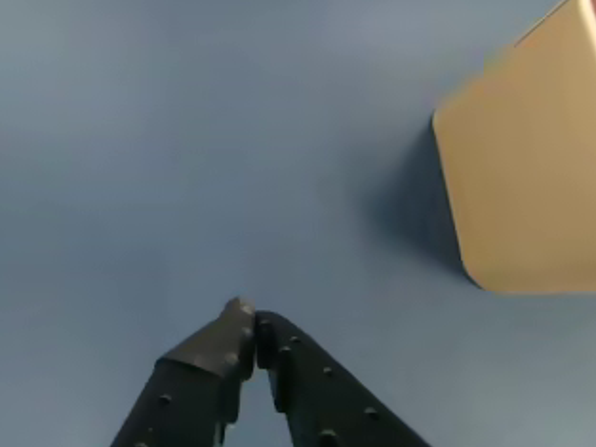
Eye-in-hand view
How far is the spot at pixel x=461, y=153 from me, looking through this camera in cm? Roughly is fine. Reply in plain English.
Approximately 28 centimetres.
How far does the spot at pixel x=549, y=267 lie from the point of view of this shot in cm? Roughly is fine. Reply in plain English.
Roughly 23 centimetres.
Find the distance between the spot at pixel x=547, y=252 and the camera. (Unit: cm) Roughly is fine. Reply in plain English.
I'd say 23 centimetres.
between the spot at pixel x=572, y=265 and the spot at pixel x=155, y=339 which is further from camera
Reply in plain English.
The spot at pixel x=155, y=339, I'd say.
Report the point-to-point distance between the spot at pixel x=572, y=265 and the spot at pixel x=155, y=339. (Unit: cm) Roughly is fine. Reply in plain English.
Straight line: 15 centimetres.
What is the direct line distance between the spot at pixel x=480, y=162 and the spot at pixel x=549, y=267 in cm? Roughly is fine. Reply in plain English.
5 centimetres or so.
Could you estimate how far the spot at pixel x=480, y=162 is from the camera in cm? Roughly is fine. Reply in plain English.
Looks like 27 centimetres.
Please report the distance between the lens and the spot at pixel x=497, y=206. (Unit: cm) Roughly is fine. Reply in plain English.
Depth: 26 centimetres.
